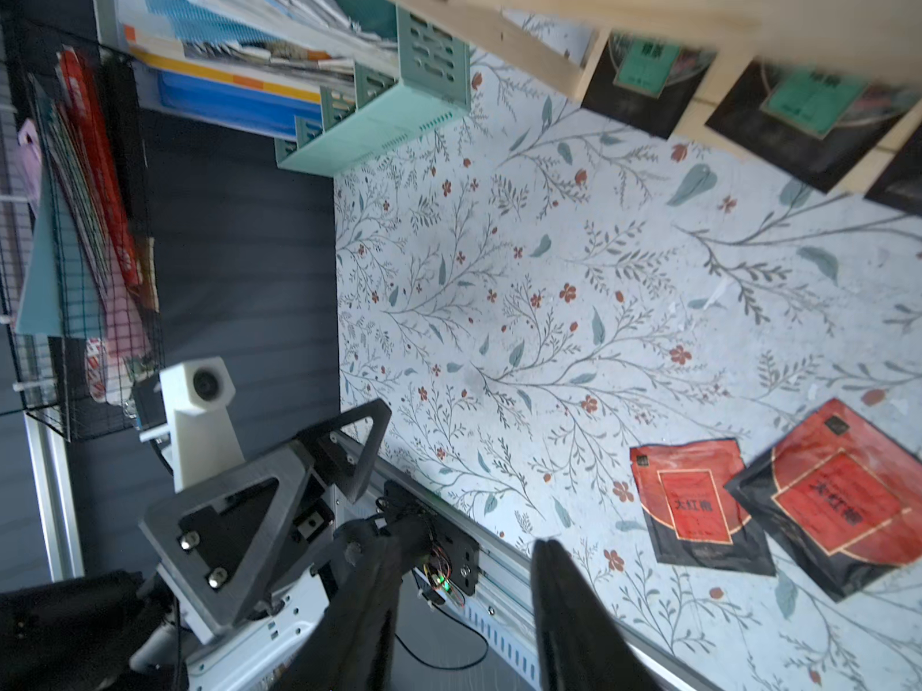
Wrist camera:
How far does the hand need to go straight ahead to be even with the red-orange label at <840, 502>? -> Approximately 105 mm.
Is the red-orange label at <840, 502> right of the gripper or left of it? -> Pretty sure it's right.
